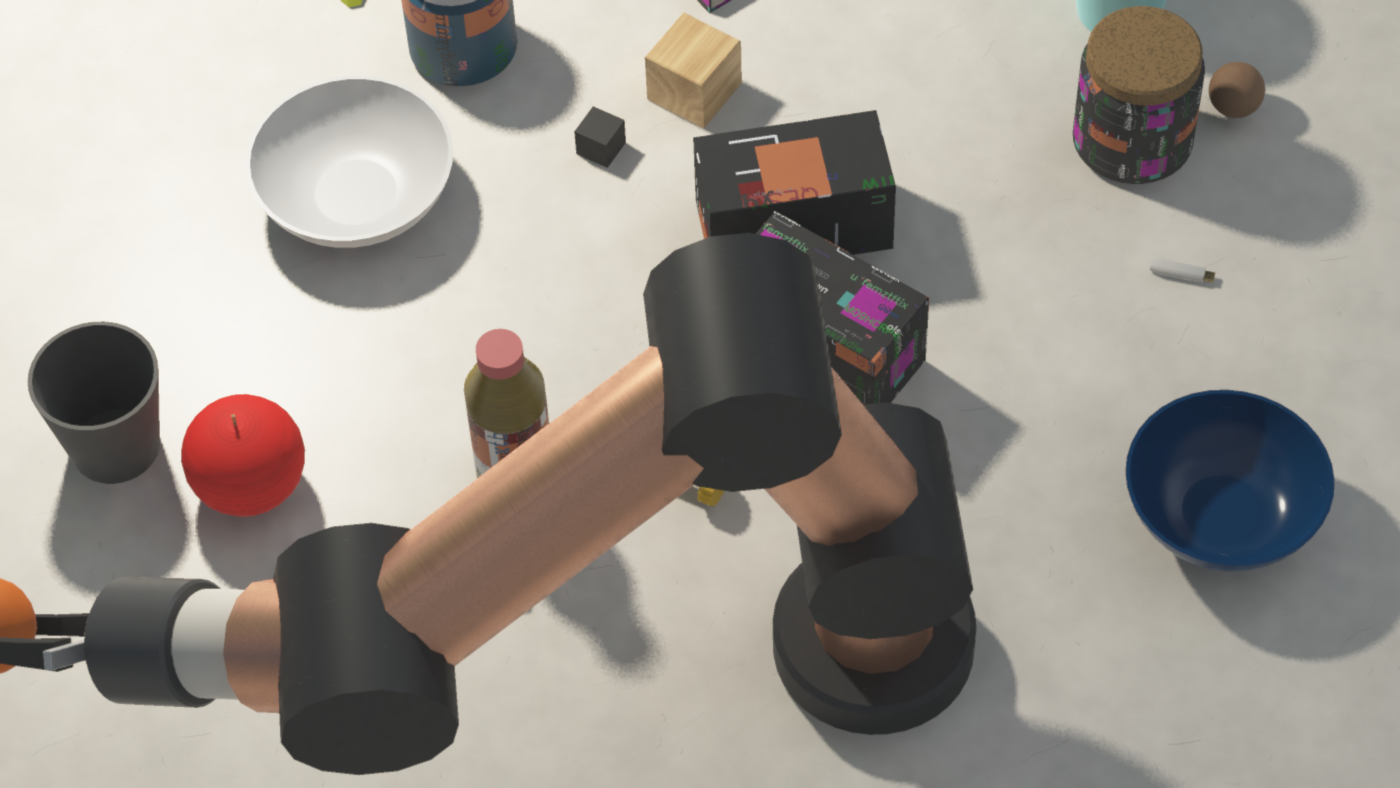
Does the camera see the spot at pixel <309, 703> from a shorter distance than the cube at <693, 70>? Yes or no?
Yes.
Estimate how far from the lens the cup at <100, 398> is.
2.22 m from the camera.
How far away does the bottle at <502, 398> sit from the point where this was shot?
It's 2.09 m away.
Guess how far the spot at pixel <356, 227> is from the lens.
The spot at pixel <356, 227> sits about 2.31 m away.
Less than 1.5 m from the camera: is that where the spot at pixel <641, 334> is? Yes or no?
No.
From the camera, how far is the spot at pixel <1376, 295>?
The depth is 2.26 m.
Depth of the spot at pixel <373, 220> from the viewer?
2.31 m or so.
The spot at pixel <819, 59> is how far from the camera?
It's about 2.39 m away.
